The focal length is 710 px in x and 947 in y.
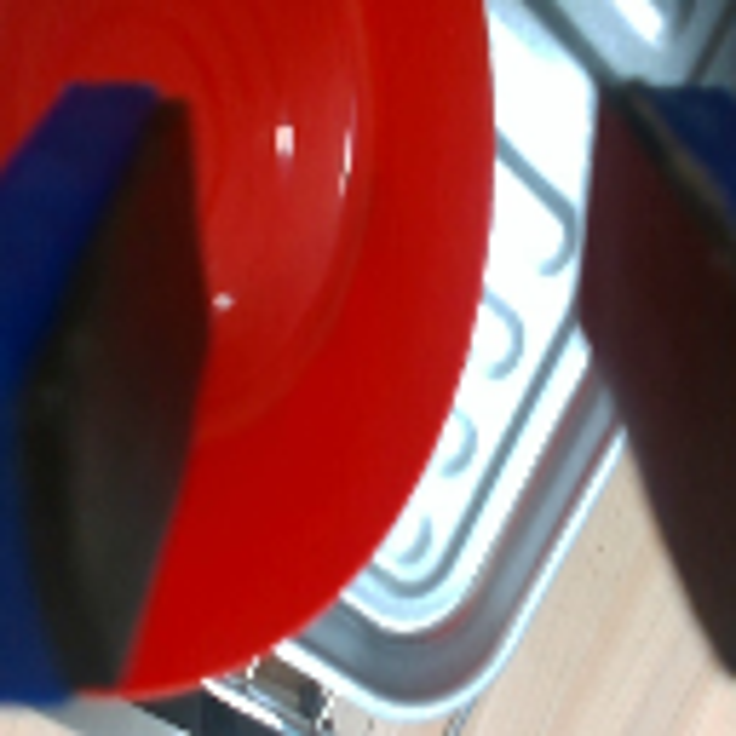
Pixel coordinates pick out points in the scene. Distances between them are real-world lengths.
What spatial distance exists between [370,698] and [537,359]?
0.415 ft

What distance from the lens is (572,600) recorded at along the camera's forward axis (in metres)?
0.311

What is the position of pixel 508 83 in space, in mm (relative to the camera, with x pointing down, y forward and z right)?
(-71, 238, 47)

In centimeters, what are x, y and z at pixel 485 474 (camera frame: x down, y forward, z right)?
(3.3, 28.8, 4.7)

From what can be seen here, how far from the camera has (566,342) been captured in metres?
0.279

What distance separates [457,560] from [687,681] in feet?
0.410

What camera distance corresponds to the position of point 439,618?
0.301 metres

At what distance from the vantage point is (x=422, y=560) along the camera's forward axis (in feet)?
0.961

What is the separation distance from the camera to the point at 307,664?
0.936 ft

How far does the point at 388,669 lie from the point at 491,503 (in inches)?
2.70

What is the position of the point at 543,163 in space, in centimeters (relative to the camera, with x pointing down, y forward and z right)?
(-5.3, 24.8, 6.1)

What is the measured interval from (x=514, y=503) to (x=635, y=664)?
0.291 ft

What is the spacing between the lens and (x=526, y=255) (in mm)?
267

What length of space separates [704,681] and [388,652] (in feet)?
0.499

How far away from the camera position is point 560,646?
31.5 centimetres

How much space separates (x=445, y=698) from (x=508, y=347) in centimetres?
12.0

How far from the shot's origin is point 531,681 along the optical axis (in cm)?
31.7

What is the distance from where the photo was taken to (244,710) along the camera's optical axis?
29.8cm
